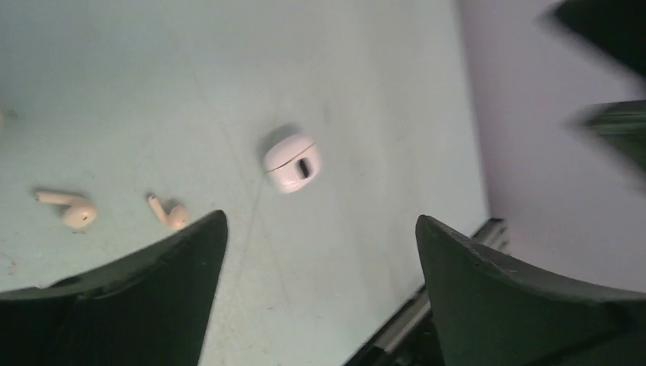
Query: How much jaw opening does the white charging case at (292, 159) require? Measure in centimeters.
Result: 5.1 cm wide.
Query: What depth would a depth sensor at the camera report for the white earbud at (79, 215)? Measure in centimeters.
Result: Depth: 19.8 cm.
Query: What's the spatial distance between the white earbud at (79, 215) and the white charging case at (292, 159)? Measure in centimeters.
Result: Looks like 15.5 cm.
